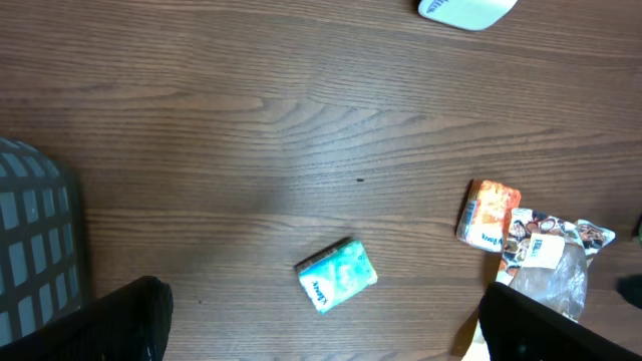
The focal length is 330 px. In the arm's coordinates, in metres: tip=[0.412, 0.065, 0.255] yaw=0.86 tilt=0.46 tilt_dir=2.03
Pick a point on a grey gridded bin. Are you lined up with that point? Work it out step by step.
Grey gridded bin: at (43, 269)
Where the gripper would land: (276, 202)
Offset right in the image ≈ -0.170 m
Offset up in the image ≈ -0.037 m
Image right, in the arm's axes = (cos(yaw), sin(yaw)) = (cos(0.86), sin(0.86)) = (0.652, 0.758)
Image up, in the arm's axes = (-sin(yaw), cos(yaw)) = (-0.758, 0.652)
Move = offset right · image right + offset up · image up = -0.170 · (0.652, 0.758) + (-0.037) · (-0.758, 0.652) = (-0.083, -0.153) m
New position = tip + move = (0.412, 0.065) + (-0.083, -0.153) = (0.329, -0.088) m
Distance to move = √((-0.083)² + (-0.153)²) = 0.174 m
Lined up (within 0.02 m)? 0.174 ≥ 0.02, so no
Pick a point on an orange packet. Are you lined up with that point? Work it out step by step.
Orange packet: at (494, 199)
Where the gripper would land: (276, 202)
Offset right in the image ≈ 0.243 m
Offset up in the image ≈ 0.005 m
Image right, in the arm's axes = (cos(yaw), sin(yaw)) = (cos(0.86), sin(0.86)) = (0.652, 0.758)
Image up, in the arm's axes = (-sin(yaw), cos(yaw)) = (-0.758, 0.652)
Move = offset right · image right + offset up · image up = 0.243 · (0.652, 0.758) + 0.005 · (-0.758, 0.652) = (0.155, 0.187) m
New position = tip + move = (0.412, 0.065) + (0.155, 0.187) = (0.567, 0.252) m
Distance to move = √(0.155² + 0.187²) = 0.243 m
Lined up (within 0.02 m)? 0.243 ≥ 0.02, so no
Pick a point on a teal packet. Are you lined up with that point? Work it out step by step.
Teal packet: at (337, 272)
Where the gripper would land: (276, 202)
Offset right in the image ≈ 0.062 m
Offset up in the image ≈ -0.071 m
Image right, in the arm's axes = (cos(yaw), sin(yaw)) = (cos(0.86), sin(0.86)) = (0.652, 0.758)
Image up, in the arm's axes = (-sin(yaw), cos(yaw)) = (-0.758, 0.652)
Move = offset right · image right + offset up · image up = 0.062 · (0.652, 0.758) + (-0.071) · (-0.758, 0.652) = (0.094, 0.001) m
New position = tip + move = (0.412, 0.065) + (0.094, 0.001) = (0.506, 0.066) m
Distance to move = √(0.094² + 0.001²) = 0.094 m
Lined up (within 0.02 m)? 0.094 ≥ 0.02, so no
